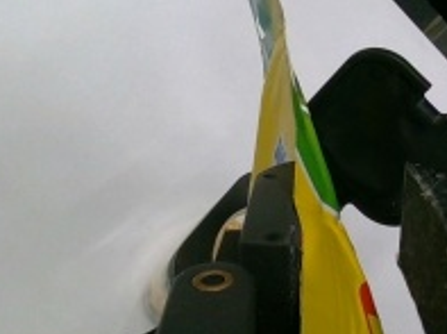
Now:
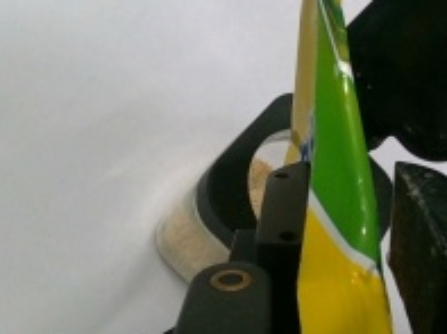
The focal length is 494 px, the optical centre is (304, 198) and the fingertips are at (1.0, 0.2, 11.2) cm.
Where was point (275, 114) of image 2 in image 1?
[239, 192]
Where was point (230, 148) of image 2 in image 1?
[205, 219]
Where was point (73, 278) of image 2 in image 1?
out of view
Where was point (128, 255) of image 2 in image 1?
[120, 316]
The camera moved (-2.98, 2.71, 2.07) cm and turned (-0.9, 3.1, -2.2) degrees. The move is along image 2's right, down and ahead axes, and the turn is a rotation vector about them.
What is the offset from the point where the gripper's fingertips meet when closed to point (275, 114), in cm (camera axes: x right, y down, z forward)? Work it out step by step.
Same point in image 1: (239, 192)
Lens distortion: small
Corrected for the turn = (239, 192) rotated by (0.9, -3.1, 2.2) degrees = (212, 181)
Shift in y = 181 - 114 = 67 px
Pixels from centre = 181 - 198 = -17 px
Depth = (focal length * move down - pixels from centre * move ahead) / shift = (494 * 2.71 - (-17) * 2.07) / 67 = (1338.74 - (-35.19)) / 67 = 1373.93 / 67 = 20.5 cm
Right of the camera = (x - centre x) * depth / focal length = (275 - 304) * 20.5 / 494 = -1.2 cm
Down from the camera = (y - centre y) * depth / focal length = (114 - 198) * 20.5 / 494 = -3.5 cm
Offset = (right, down, depth) - fingertips = (-1.2, -3.5, 20.5) - (1.0, 0.2, 11.2) = (-2.2, -3.7, 9.3) cm
Between the fingers? no
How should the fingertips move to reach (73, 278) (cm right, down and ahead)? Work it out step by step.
Same point in image 1: out of view, so can't triangulate
Depth by eye ~ 22.1 cm
Right of the camera = (x - centre x) * depth / focal length = (73 - 304) * 22.1 / 494 = -10.3 cm
Down from the camera = (y - centre y) * depth / focal length = (278 - 198) * 22.1 / 494 = 3.6 cm
Offset = (right, down, depth) - fingertips = (-10.3, 3.6, 22.1) - (1.0, 0.2, 11.2) = (-11.3, 3.4, 10.9) cm
Between the fingers? no
